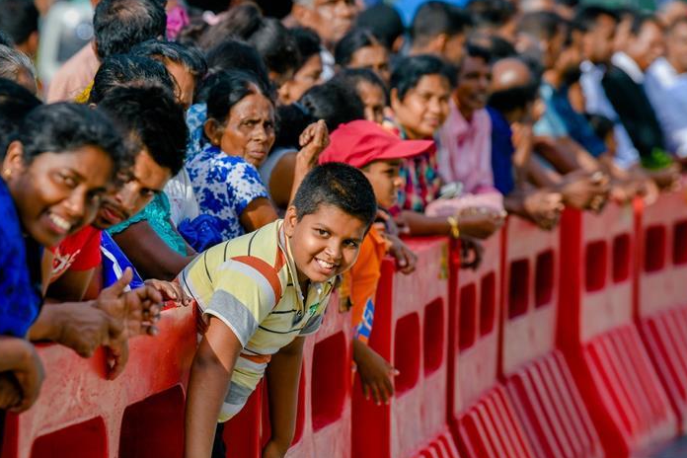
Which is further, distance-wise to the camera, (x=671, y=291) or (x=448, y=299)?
(x=671, y=291)

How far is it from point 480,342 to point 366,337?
177 cm

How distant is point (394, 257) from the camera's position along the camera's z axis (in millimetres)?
6390

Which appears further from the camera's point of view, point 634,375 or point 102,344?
point 634,375

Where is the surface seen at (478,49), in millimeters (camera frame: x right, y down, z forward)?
(758, -1008, 9199)

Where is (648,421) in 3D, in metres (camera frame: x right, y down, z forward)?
(1.83, 1.15, 9.81)

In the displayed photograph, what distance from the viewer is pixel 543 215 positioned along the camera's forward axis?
8590 mm

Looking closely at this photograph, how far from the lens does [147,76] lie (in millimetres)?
5099

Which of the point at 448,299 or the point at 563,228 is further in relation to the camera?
the point at 563,228

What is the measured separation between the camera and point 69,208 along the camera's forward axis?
3.54 metres

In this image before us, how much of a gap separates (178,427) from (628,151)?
8528 millimetres

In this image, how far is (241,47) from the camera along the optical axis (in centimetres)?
664

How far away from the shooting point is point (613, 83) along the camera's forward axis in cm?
1297

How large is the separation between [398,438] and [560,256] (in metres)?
3.13

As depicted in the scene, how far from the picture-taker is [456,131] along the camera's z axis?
8.59m

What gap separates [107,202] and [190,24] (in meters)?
4.08

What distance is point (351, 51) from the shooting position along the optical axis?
27.8 feet

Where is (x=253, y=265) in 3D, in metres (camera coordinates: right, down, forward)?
(-0.26, 0.10, 4.62)

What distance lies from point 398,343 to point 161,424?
225 cm

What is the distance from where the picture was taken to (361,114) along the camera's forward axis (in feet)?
22.2

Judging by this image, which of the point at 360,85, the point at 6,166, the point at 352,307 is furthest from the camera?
the point at 360,85

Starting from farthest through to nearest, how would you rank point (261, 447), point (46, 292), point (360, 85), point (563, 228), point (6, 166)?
point (563, 228), point (360, 85), point (261, 447), point (46, 292), point (6, 166)

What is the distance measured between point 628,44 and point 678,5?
7539 millimetres
